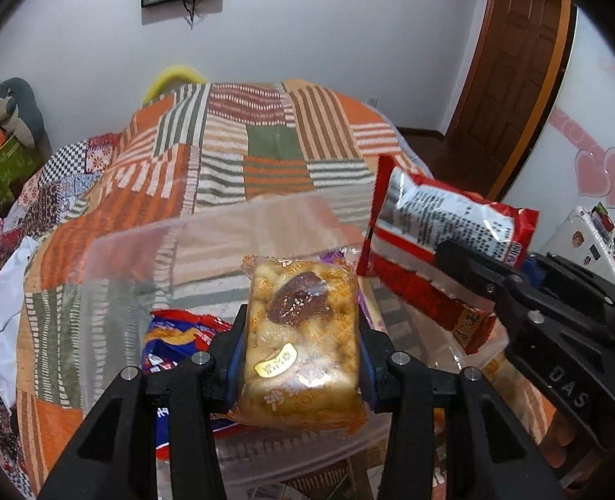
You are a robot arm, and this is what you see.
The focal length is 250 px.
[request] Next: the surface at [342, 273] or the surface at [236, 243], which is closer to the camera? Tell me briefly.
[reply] Pretty sure it's the surface at [342, 273].
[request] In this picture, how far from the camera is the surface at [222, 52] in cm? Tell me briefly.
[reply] 95.2cm.
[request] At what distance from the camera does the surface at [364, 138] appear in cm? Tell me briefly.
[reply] That's 50.3cm.
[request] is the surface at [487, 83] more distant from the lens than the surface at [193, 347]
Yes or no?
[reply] Yes
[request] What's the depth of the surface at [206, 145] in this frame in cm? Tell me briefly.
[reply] 37.6cm or so.
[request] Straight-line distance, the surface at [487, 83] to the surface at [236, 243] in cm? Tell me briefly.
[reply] 219.9cm
